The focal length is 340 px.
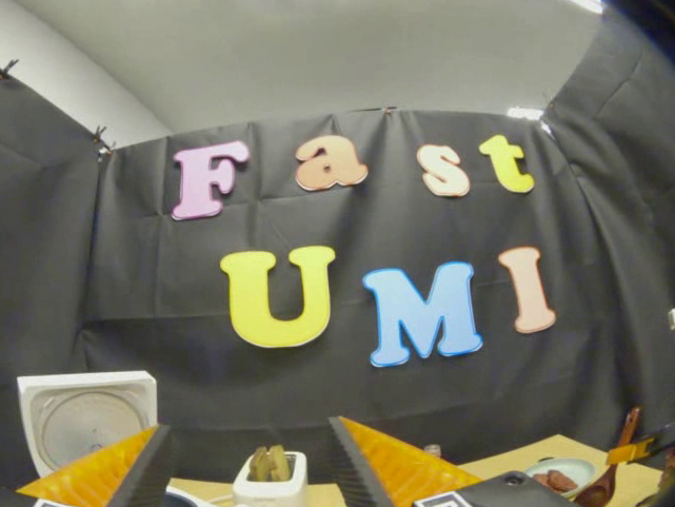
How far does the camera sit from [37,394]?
0.986 ft

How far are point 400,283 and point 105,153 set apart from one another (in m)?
1.365

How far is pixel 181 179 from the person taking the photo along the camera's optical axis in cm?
111.7

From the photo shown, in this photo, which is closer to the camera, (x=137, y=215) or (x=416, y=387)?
(x=416, y=387)

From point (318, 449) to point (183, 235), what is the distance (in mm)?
873

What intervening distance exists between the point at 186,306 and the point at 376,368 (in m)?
0.602

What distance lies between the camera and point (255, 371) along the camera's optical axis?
870 mm

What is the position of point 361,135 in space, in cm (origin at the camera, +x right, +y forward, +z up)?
(11.2, 118.0, 48.8)

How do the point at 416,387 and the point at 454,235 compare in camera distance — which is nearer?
the point at 416,387

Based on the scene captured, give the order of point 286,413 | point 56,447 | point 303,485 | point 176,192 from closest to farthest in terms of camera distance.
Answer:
point 56,447 → point 303,485 → point 286,413 → point 176,192

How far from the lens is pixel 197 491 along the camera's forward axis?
691 millimetres

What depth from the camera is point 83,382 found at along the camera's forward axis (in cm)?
36.8

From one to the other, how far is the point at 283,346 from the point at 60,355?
747 mm

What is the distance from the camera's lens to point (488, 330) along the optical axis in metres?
0.929

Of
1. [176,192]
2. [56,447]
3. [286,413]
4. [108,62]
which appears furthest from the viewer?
[108,62]

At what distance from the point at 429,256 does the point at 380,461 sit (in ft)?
3.115

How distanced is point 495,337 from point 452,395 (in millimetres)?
232

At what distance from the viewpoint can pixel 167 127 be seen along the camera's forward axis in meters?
2.727

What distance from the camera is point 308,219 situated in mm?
1050

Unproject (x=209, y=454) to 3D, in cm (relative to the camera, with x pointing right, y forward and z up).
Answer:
(-33.1, 76.1, -66.6)

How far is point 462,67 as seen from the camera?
84.95 inches

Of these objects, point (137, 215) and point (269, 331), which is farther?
point (137, 215)

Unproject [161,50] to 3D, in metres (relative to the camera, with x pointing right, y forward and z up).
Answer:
(-1.145, 1.849, 1.799)
